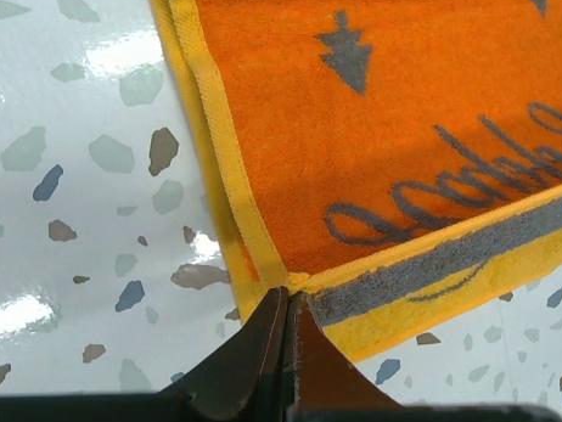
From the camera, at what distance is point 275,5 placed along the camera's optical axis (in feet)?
0.685

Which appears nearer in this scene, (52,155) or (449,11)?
(52,155)

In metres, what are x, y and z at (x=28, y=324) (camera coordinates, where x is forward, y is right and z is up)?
(0.201, -0.104, -0.047)

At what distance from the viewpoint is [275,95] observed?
213mm

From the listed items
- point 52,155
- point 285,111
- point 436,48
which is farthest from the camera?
point 436,48

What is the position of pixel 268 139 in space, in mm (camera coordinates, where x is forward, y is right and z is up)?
(214, -5, 32)

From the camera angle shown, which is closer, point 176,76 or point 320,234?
point 176,76

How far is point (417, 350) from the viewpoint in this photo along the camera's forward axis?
273 millimetres

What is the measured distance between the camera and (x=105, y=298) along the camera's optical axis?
0.210 metres

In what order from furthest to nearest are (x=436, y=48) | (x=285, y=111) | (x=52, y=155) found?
(x=436, y=48) → (x=285, y=111) → (x=52, y=155)

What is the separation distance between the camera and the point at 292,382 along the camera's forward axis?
0.078 metres

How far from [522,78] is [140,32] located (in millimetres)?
201

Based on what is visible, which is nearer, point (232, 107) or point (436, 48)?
point (232, 107)

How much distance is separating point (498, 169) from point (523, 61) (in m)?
0.063

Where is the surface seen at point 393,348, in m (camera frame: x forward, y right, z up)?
(0.267, 0.065, -0.079)

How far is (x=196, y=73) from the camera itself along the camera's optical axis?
0.201 meters

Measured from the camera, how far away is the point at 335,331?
24.3 centimetres

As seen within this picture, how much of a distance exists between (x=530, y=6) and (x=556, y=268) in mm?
164

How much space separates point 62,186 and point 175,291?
6.5 cm

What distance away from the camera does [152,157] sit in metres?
0.206

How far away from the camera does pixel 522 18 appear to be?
253 millimetres

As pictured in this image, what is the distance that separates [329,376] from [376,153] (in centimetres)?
16.6

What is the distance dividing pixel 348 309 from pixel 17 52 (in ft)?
0.507
